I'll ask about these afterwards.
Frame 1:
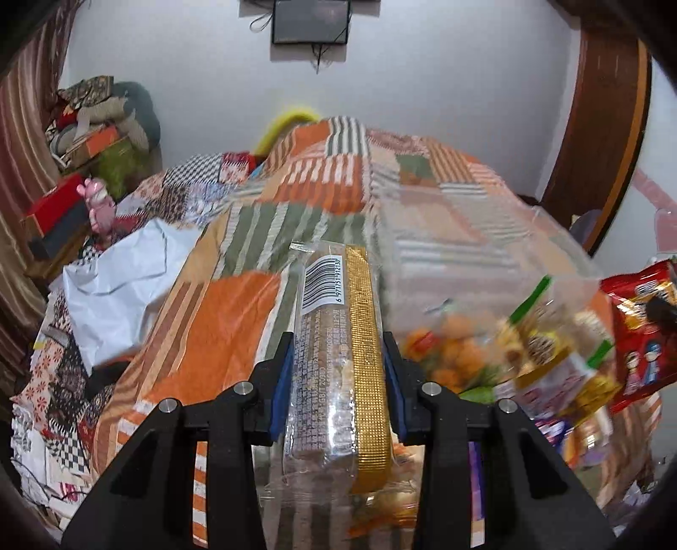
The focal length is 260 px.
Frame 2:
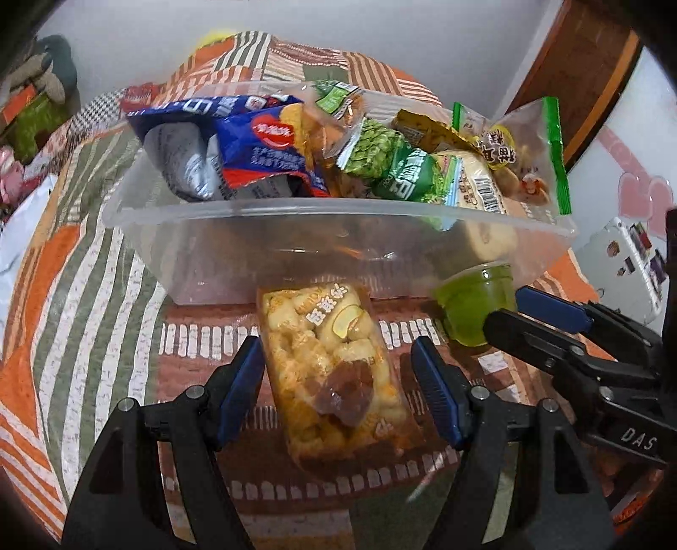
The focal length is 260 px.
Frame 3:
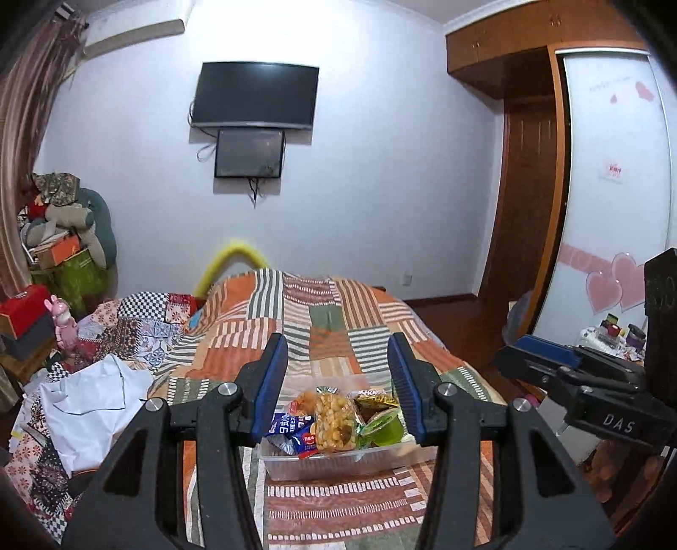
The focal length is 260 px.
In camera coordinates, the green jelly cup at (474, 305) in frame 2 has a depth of 0.123 m.
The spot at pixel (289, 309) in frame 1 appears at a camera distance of 0.234 m.
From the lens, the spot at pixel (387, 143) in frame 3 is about 1.605 m away.
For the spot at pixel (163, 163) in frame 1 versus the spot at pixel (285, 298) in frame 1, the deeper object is the spot at pixel (163, 163) in frame 1.
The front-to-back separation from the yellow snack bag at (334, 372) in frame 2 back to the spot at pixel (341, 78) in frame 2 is 0.365 m.
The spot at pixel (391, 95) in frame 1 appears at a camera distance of 1.256 m.
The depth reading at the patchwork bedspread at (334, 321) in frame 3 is 0.773 m.
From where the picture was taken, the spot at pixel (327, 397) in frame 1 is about 0.078 m away.
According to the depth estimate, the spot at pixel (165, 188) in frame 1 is 0.762 m from the camera.
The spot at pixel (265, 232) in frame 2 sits 0.085 m from the camera.
